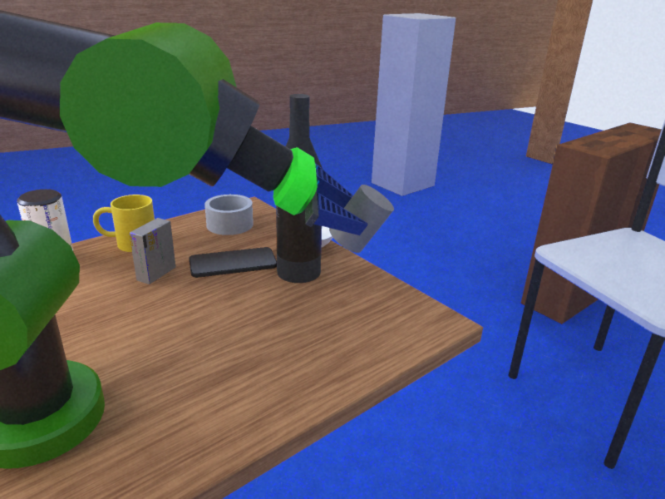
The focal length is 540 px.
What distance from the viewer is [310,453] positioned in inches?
57.00

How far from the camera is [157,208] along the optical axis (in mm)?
2842

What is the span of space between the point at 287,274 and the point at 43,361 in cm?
42.0

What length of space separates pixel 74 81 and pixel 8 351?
27.5 cm

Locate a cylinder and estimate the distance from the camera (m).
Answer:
(367,212), 0.481 m

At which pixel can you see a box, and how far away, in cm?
(152,250), 87.7 cm

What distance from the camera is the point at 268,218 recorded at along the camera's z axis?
1137 millimetres

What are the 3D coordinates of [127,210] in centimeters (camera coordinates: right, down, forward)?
(-35.9, -6.8, 94.9)

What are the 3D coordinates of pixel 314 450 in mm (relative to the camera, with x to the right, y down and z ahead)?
(-48, 541, 1458)

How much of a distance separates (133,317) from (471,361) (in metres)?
1.290

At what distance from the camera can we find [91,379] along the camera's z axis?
0.635 metres

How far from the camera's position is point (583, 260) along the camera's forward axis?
149.1 cm

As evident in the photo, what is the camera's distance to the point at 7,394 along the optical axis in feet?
1.808

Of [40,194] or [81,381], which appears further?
[40,194]

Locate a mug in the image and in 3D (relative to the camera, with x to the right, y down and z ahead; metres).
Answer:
[125, 218], at (-0.364, -0.055, 0.955)

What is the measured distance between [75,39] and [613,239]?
1599 mm

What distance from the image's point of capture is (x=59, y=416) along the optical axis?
0.583 metres

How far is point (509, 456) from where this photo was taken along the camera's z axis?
1.462m

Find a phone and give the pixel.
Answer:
(232,262)

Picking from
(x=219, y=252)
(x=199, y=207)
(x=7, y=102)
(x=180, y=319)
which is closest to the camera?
(x=7, y=102)

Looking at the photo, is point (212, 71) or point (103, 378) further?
point (103, 378)
